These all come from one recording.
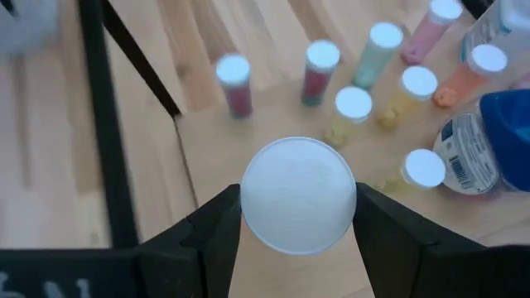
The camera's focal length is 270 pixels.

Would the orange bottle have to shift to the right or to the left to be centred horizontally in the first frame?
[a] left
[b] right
[a] left
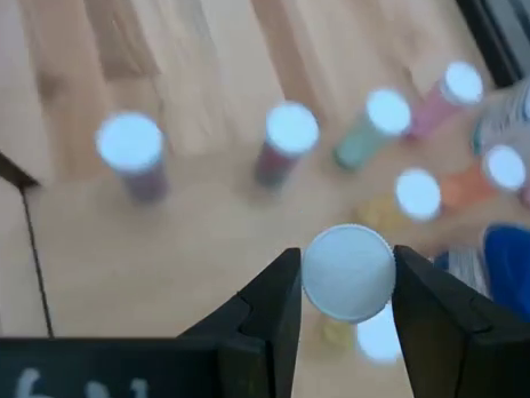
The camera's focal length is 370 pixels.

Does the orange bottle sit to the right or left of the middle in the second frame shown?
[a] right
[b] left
[a] right
